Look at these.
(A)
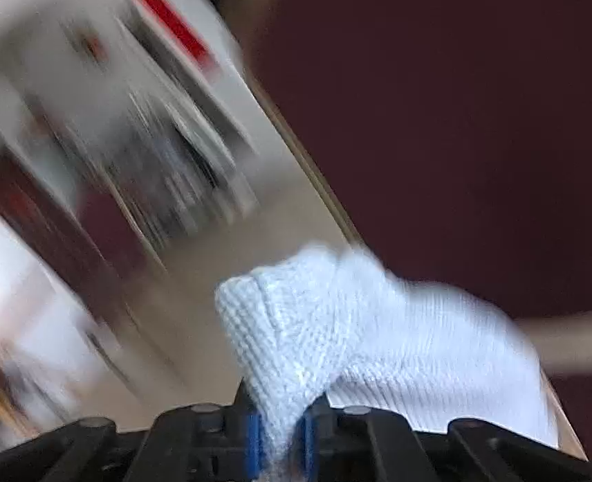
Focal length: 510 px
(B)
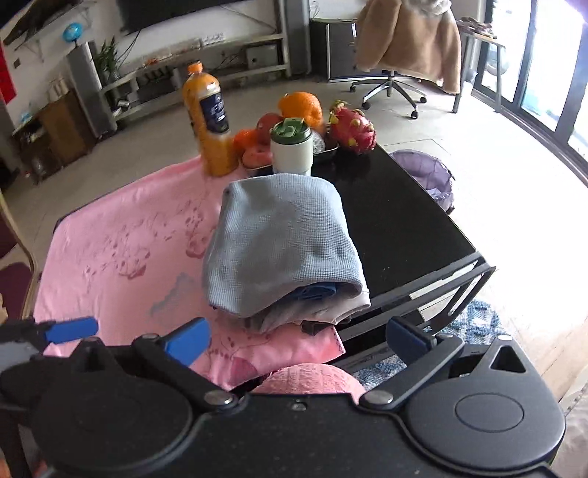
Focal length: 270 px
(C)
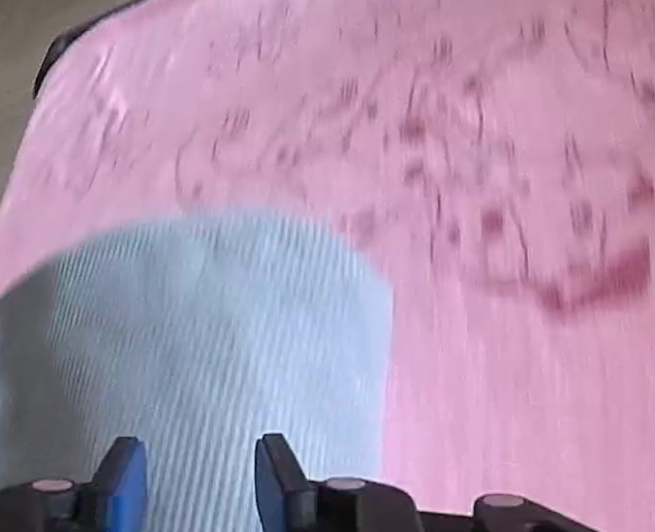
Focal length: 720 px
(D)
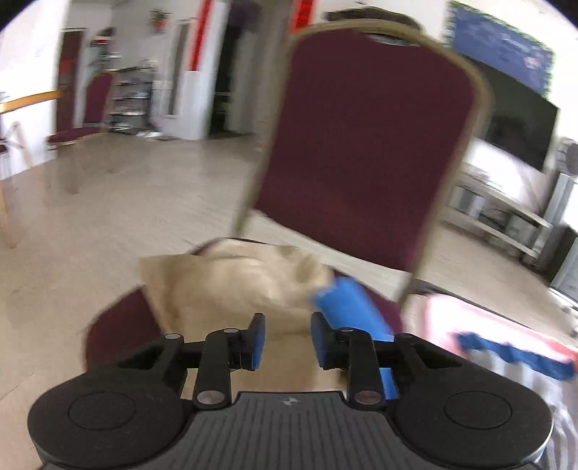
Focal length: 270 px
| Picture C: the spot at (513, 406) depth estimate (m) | 0.26 |
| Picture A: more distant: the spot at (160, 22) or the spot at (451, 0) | spot at (160, 22) |
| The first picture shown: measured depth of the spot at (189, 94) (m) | 3.80 |
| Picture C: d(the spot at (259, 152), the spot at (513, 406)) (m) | 0.20 |
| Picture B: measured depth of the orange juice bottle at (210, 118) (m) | 0.52 |
